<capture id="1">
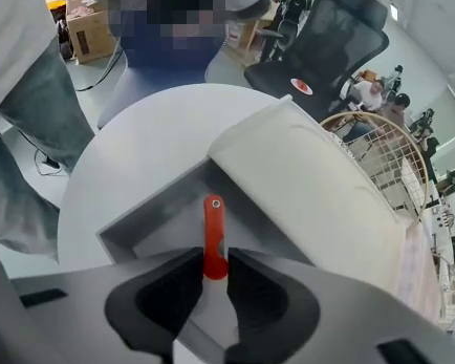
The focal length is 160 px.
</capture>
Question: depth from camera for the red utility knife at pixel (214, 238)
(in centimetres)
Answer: ~10.6 centimeters

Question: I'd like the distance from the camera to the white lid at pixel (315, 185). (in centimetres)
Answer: ~13.7 centimeters

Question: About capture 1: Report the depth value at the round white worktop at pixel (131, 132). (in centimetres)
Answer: ~18.9 centimeters

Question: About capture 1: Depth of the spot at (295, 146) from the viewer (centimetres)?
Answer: ~15.2 centimeters

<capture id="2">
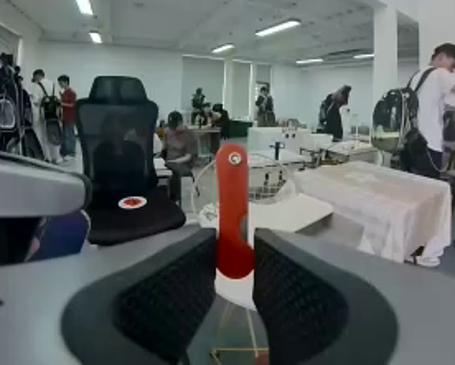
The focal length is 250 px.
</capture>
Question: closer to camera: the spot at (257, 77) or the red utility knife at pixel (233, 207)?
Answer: The red utility knife at pixel (233, 207)

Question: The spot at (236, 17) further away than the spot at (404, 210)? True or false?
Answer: True

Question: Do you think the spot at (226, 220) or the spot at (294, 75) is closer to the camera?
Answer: The spot at (226, 220)

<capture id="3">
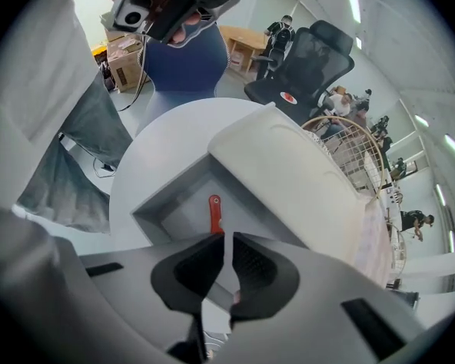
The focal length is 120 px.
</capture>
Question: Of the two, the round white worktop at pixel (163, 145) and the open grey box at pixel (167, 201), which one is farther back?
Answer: The round white worktop

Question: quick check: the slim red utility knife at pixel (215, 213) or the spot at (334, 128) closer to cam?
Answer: The slim red utility knife at pixel (215, 213)

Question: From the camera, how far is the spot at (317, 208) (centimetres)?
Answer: ~11.4 centimeters

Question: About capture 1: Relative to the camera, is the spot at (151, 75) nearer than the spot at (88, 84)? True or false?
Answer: True

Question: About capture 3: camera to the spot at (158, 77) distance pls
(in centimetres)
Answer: ~41.2 centimeters

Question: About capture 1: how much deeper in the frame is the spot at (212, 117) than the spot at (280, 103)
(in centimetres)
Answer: ~7.5 centimeters

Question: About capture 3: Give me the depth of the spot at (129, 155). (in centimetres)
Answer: ~17.0 centimeters

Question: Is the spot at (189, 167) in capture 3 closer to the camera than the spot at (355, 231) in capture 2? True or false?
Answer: True

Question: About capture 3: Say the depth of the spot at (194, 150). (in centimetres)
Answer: ~19.9 centimeters

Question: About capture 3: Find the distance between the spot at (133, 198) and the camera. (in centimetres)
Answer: ~15.1 centimeters

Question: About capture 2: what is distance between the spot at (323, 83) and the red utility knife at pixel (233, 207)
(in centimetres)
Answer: ~590.6 centimeters

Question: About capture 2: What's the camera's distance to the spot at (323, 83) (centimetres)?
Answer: ~511.7 centimeters

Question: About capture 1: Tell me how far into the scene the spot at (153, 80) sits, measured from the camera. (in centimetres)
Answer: ~51.3 centimeters

